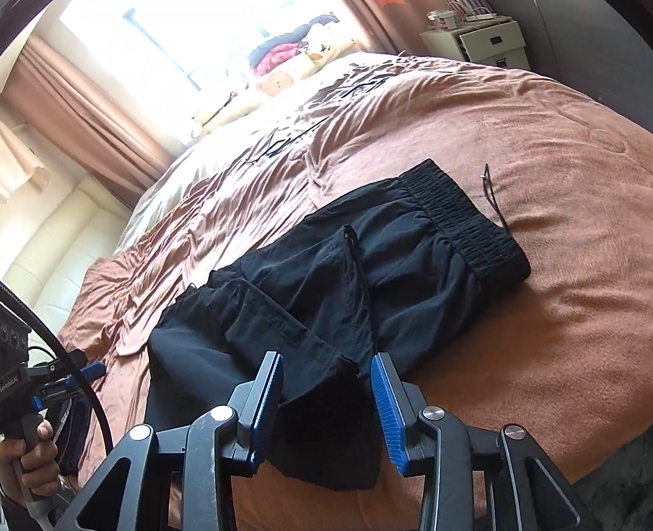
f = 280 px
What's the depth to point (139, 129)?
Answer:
Roughly 123.5 centimeters from the viewpoint.
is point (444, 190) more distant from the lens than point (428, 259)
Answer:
Yes.
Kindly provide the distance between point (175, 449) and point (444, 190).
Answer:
29.9 centimeters or so.
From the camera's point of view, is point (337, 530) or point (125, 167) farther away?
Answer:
Point (125, 167) lies farther out.
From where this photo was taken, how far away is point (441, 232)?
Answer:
I'd estimate 24.4 centimeters.
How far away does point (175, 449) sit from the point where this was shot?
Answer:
It's roughly 6.0 centimeters from the lens.
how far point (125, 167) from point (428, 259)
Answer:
roughly 168.5 centimeters
